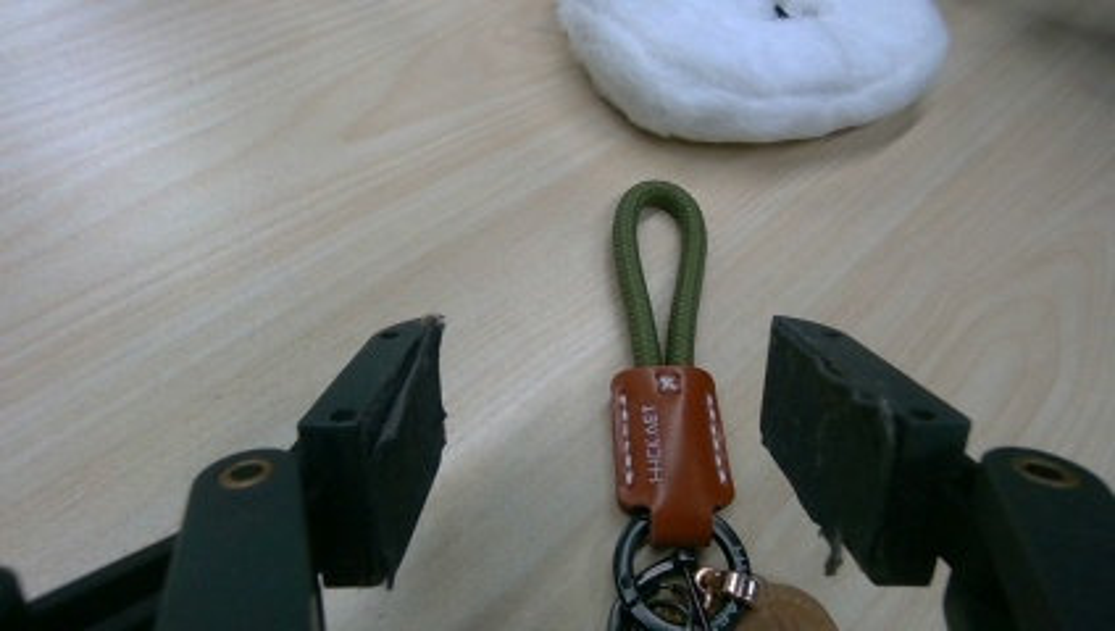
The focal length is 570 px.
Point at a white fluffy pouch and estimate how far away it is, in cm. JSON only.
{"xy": [721, 72], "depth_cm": 17.7}
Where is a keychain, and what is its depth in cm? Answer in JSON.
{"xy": [679, 598], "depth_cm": 11.3}
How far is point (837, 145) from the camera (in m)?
0.204
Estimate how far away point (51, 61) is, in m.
0.179
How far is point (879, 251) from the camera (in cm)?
17.9
